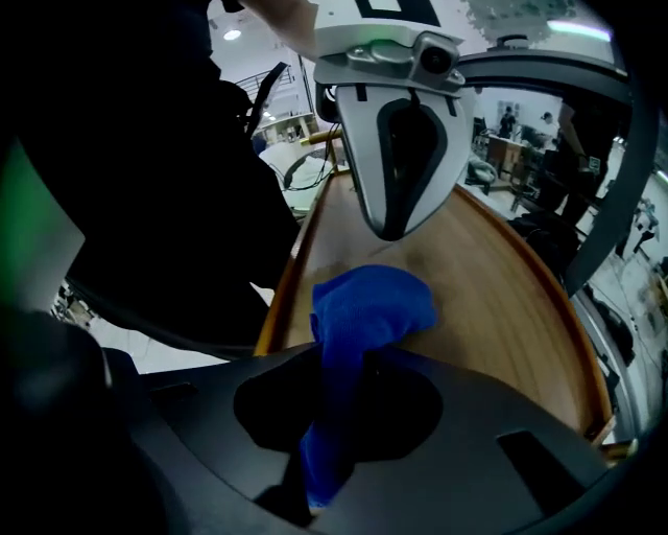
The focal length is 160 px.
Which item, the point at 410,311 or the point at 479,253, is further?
the point at 479,253

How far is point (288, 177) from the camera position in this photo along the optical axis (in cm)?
102.0

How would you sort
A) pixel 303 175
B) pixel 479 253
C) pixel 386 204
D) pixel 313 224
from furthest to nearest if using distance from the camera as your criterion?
pixel 303 175
pixel 313 224
pixel 479 253
pixel 386 204

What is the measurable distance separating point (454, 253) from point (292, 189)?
1.017m

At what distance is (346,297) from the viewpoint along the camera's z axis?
109 millimetres

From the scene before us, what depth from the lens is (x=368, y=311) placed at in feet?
0.315

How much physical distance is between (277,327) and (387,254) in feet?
0.475

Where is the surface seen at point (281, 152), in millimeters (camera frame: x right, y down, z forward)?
(-582, -1119, 1294)

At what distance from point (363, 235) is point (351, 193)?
0.173 meters

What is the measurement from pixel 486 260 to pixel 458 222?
80 millimetres

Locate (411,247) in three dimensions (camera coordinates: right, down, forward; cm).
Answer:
(8.8, -2.4, 18.5)

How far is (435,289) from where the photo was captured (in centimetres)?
13.8

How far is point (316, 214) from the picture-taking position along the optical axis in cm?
29.3

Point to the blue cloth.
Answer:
(365,308)

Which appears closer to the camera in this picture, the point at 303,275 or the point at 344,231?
the point at 303,275

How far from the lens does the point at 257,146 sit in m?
2.249

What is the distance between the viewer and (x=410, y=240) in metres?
0.193

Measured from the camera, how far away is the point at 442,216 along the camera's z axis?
0.212 metres
